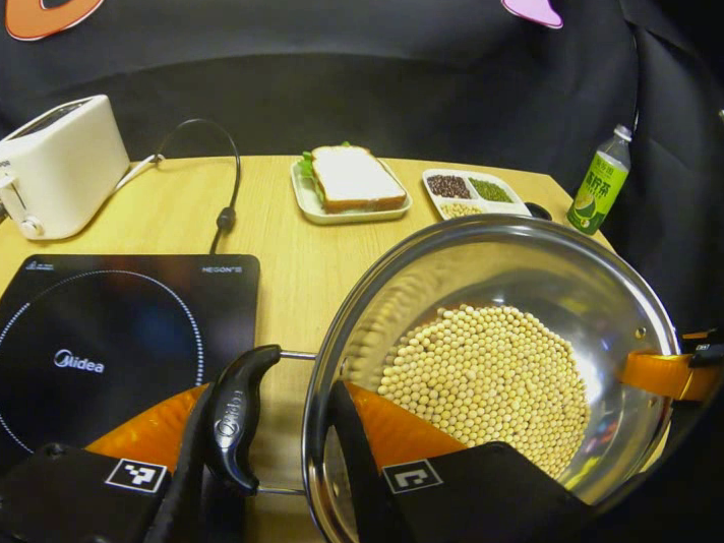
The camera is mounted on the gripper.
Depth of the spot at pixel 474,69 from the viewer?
The spot at pixel 474,69 lies at roughly 47.1 cm from the camera.

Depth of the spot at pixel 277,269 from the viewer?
The spot at pixel 277,269 lies at roughly 30.6 cm from the camera.

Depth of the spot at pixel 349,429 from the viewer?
The spot at pixel 349,429 lies at roughly 9.8 cm from the camera.

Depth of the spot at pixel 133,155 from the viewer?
The spot at pixel 133,155 lies at roughly 45.3 cm from the camera.

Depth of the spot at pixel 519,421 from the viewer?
The spot at pixel 519,421 lies at roughly 16.9 cm from the camera.

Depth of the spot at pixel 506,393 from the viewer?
The spot at pixel 506,393 lies at roughly 18.2 cm from the camera.

